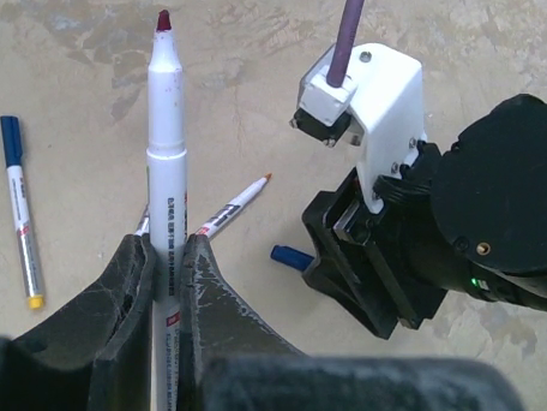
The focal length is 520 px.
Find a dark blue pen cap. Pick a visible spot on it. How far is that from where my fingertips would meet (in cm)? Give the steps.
Where the fingertips would meet: at (173, 243), depth ≈ 14.8 cm
Dark blue pen cap: at (10, 123), depth ≈ 37.6 cm
Forward = object depth - fingertip depth = 37.6 - 14.8 = 22.8 cm
Right of the fingertips ≈ -13.1 cm
Down from the fingertips ≈ -5.0 cm
Total distance = √(forward² + right² + down²) = √(22.8² + (-13.1)² + (-5.0)²) = 26.8 cm
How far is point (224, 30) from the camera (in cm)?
44.5
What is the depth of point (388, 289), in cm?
27.5
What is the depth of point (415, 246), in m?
0.259
